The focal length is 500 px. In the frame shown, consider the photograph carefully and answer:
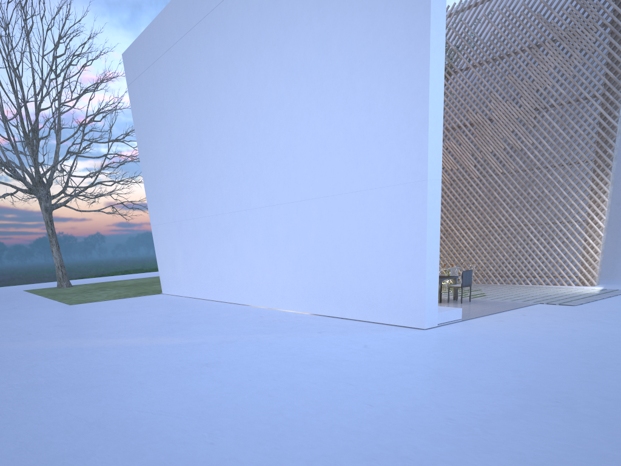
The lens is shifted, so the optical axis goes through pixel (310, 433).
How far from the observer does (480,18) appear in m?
7.51

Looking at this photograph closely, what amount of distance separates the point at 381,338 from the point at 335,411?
2.13 m

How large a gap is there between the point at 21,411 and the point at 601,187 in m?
7.81

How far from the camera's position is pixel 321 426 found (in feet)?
9.06

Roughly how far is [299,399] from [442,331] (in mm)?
2393

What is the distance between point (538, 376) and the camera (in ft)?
11.0

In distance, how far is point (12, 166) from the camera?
1363cm

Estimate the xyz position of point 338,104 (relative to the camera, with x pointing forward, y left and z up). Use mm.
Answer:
(5285, -292, 3483)

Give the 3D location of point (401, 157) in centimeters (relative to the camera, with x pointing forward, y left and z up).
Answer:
(481, -87, 266)

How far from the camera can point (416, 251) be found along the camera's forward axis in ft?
16.3

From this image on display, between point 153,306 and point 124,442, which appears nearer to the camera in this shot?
point 124,442

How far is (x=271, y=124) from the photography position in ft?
20.6

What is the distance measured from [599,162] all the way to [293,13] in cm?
449

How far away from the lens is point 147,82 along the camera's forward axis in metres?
8.82

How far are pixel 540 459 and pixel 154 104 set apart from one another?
31.6 ft

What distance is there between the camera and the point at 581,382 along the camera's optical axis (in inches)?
125

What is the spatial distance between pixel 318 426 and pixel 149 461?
0.90 metres

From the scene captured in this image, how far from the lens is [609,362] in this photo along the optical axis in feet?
11.7

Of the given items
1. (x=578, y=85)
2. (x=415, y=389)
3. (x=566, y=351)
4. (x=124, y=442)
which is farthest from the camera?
(x=578, y=85)

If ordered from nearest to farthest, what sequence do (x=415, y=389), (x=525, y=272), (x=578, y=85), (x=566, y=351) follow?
(x=415, y=389) → (x=566, y=351) → (x=578, y=85) → (x=525, y=272)

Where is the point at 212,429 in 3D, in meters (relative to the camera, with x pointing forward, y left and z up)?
(2.83, 0.56, 0.03)

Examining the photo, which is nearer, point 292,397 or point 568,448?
point 568,448
